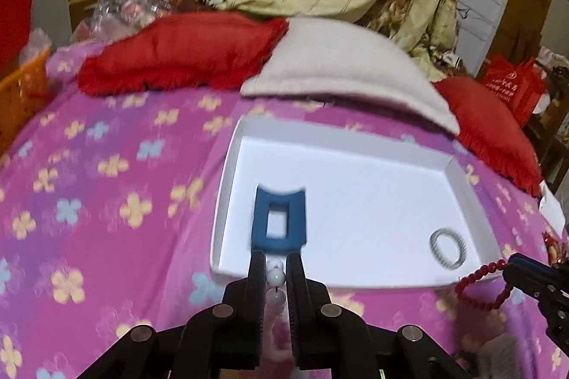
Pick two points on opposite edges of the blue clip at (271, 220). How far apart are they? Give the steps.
Physical span ≈ 4.6 cm
Edge pixels: (253, 219), (305, 223)
Apparent span = sqrt((305 - 253)^2 + (223 - 219)^2) = 52 px
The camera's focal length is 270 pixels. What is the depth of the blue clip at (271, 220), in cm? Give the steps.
Depth = focal length * physical span / apparent span = 270 * 4.6 / 52 = 23.9 cm
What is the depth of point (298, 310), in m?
0.078
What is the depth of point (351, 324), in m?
0.067
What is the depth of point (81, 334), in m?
0.160
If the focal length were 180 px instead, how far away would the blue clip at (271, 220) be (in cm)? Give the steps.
Depth = focal length * physical span / apparent span = 180 * 4.6 / 52 = 15.9 cm
